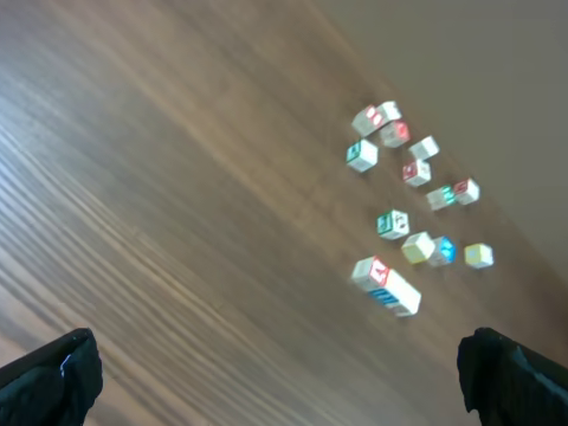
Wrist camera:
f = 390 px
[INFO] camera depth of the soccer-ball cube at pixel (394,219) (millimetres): 523
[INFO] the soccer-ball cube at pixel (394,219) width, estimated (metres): 0.044
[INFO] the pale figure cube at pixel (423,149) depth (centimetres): 64.0
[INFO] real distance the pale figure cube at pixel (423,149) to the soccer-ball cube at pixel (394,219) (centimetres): 18.2
